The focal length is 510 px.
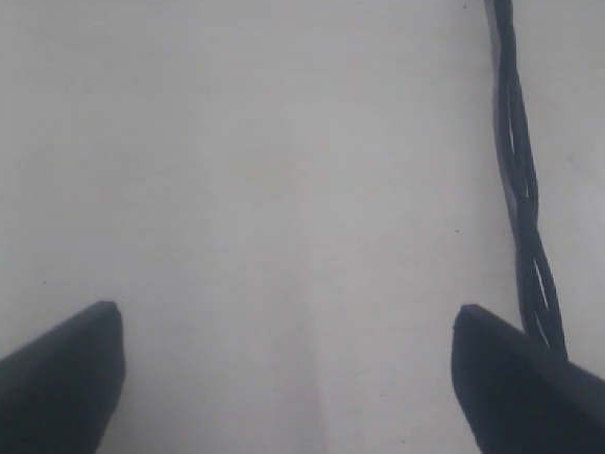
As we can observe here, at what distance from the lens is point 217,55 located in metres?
0.317

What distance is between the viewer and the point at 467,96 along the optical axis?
369 mm

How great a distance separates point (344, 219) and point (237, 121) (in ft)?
0.285

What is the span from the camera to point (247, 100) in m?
0.312

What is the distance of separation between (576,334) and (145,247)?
0.867 feet

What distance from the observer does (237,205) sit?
11.30 inches

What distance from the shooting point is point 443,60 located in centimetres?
37.5

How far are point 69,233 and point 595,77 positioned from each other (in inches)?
15.84

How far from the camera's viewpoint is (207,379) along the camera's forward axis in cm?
25.2

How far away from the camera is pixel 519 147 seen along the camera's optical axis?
359 mm

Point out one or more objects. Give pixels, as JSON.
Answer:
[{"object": "twisted cord", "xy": [522, 194]}]

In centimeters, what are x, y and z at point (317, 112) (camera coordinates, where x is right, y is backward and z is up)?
(1.0, -32.5, 7.3)

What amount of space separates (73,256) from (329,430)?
15.3 cm

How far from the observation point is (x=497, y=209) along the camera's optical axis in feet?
1.122

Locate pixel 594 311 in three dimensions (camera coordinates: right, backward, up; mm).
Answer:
(186, -337, -54)

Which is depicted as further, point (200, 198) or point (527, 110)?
point (527, 110)

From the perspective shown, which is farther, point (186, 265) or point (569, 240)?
point (569, 240)
